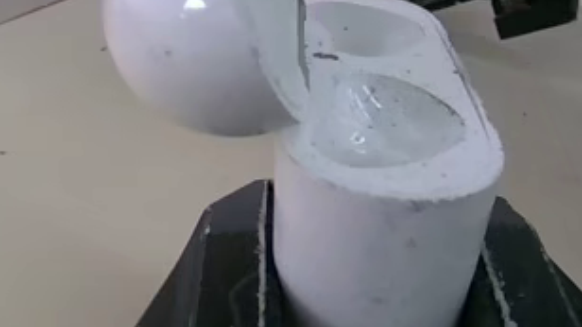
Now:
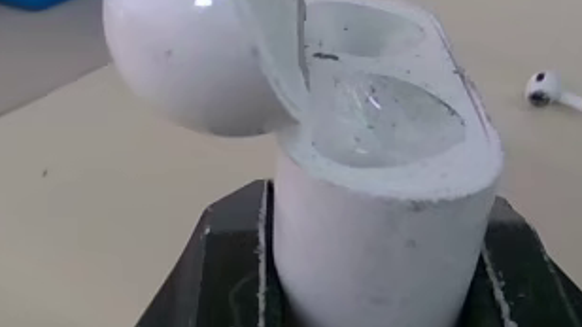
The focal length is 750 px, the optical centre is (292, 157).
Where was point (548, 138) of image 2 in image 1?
out of view
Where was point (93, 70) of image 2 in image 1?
out of view
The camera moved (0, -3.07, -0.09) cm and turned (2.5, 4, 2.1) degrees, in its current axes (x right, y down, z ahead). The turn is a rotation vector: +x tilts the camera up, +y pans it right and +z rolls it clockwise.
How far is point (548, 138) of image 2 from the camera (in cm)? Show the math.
Same point in image 1: out of view, so can't triangulate
Depth ~ 31.9 cm
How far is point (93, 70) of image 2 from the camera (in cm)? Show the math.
Same point in image 1: out of view, so can't triangulate
Depth ~ 34.7 cm
